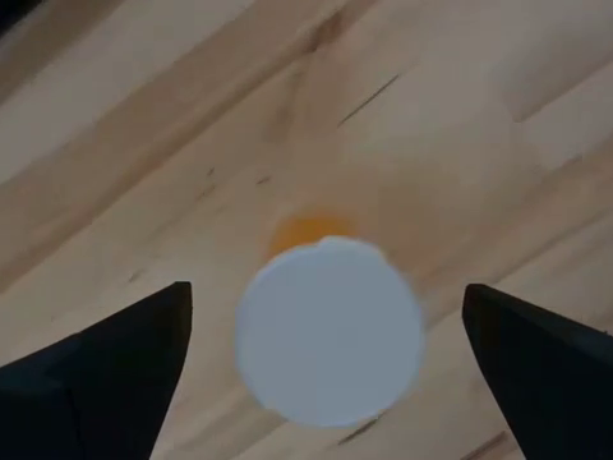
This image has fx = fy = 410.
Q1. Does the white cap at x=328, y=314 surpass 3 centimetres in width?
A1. Yes

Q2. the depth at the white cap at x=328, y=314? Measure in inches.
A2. 3.6 inches

